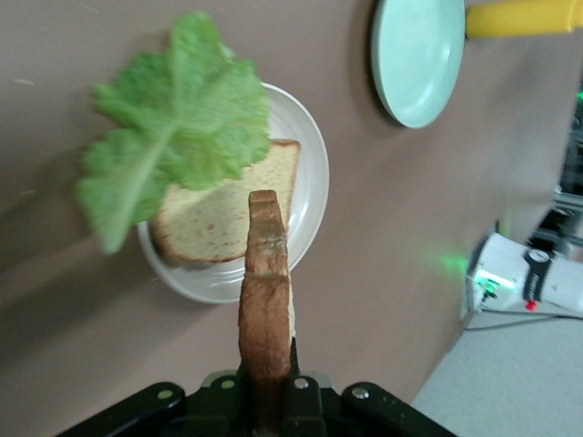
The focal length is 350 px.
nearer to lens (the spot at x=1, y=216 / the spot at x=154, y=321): The spot at x=1, y=216.
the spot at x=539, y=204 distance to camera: 1196 millimeters.
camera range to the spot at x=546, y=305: 802 millimeters.
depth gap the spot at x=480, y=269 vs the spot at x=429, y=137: 288 millimeters.
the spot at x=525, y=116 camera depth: 853 millimeters.
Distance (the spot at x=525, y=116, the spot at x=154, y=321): 941 millimeters.
